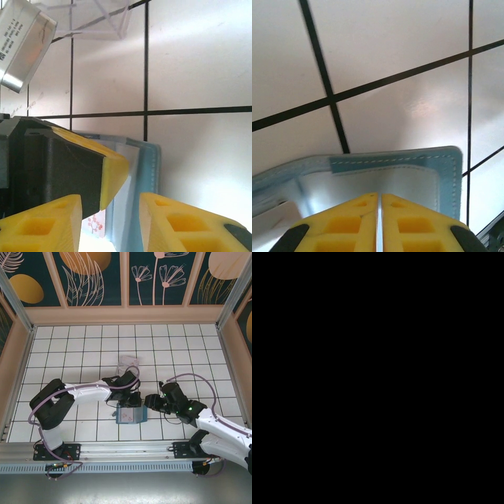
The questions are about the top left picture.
How much do the fingers need to go left or right to get in line with the card at 95,226? Answer in m.

0.012 m to the left, approximately.

How much approach distance remains between the fingertips and the card at 95,226? Answer in m.

0.070 m.

